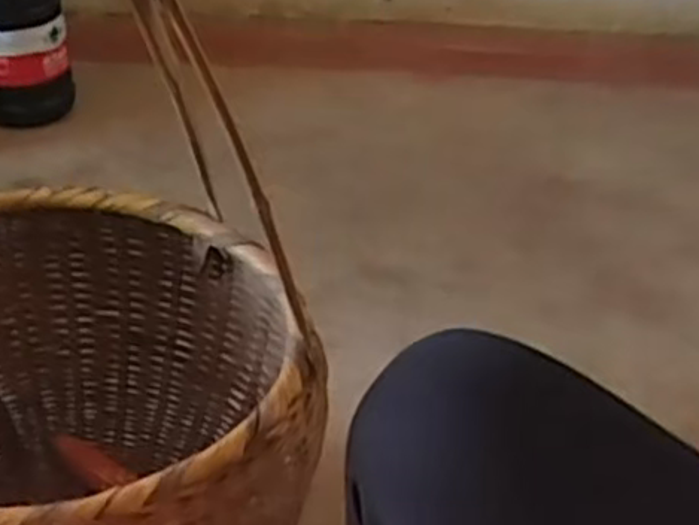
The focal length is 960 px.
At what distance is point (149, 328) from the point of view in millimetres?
914

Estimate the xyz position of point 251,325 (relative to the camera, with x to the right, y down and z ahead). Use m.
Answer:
(-0.090, 0.057, 0.870)

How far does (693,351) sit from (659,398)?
9.5 centimetres

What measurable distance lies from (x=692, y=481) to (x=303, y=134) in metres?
1.102

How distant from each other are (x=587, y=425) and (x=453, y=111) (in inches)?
49.50

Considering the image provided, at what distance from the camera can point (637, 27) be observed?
6.394 feet

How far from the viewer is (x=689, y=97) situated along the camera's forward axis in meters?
1.693

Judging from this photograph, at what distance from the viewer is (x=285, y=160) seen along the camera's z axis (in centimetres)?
139.1

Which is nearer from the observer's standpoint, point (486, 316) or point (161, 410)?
point (161, 410)

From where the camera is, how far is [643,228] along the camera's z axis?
4.514 feet

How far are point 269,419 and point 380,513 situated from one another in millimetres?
197

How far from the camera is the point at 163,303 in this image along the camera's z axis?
2.948ft

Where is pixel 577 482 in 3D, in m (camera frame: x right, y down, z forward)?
(0.095, 0.094, 0.431)

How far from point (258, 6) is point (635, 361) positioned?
1.102 m

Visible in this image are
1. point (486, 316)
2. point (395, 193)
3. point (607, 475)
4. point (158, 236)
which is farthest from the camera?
point (395, 193)

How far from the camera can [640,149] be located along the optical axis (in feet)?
5.025

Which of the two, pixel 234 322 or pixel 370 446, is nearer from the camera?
pixel 370 446

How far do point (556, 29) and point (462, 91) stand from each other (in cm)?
26.6

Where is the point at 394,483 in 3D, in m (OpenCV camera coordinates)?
(0.019, 0.098, 0.434)

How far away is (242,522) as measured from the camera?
23.79 inches

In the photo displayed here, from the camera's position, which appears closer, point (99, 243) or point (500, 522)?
point (500, 522)

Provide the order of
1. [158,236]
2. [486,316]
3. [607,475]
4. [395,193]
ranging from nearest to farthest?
[607,475], [158,236], [486,316], [395,193]

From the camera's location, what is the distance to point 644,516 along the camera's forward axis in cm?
43.1
